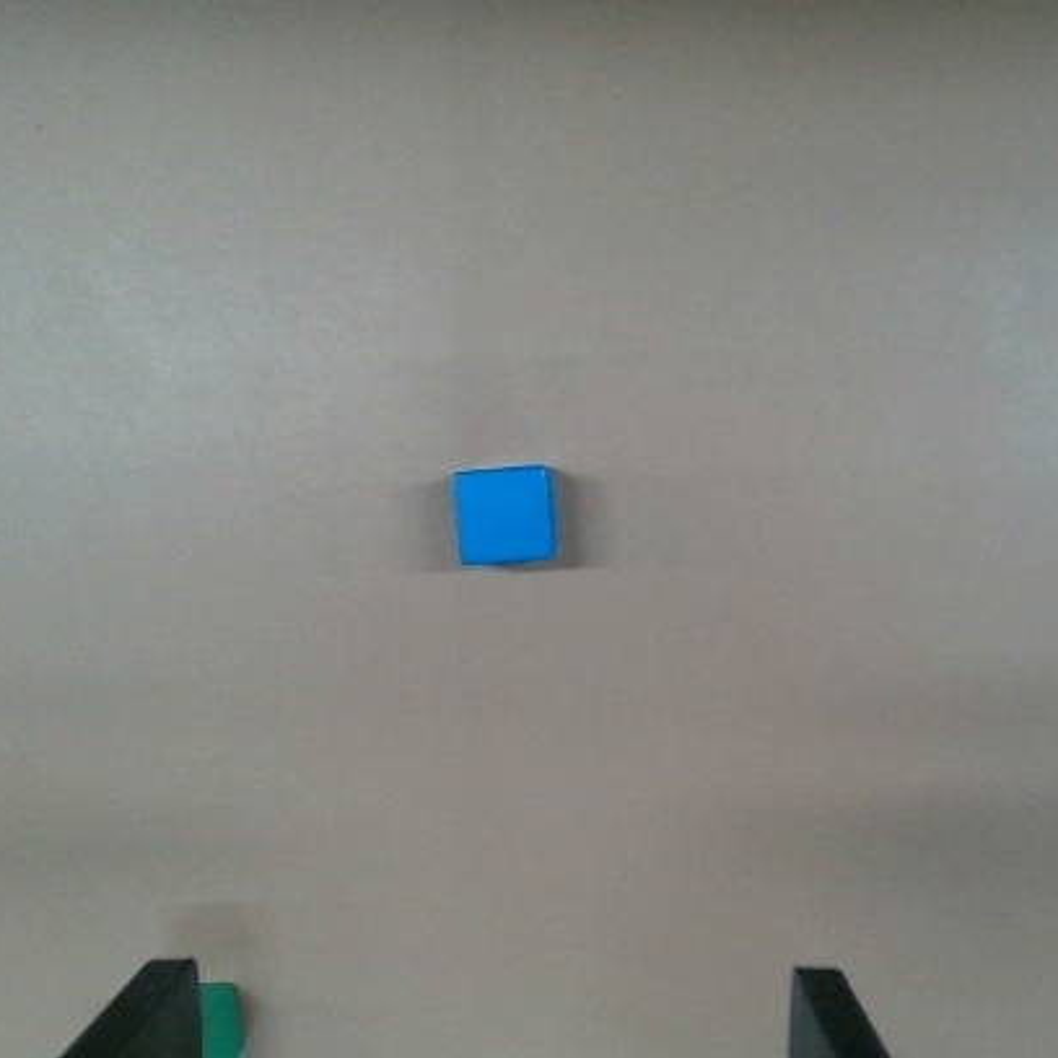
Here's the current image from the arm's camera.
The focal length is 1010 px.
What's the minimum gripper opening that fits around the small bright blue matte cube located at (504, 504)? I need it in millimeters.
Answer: I'd say 50 mm.
